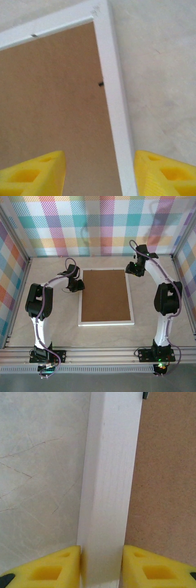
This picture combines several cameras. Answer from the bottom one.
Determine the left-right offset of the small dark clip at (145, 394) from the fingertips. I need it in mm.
My estimate is 19 mm to the right.
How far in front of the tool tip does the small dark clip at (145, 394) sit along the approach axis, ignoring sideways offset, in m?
Estimated 0.02 m.
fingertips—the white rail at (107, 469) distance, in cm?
It's 5 cm.
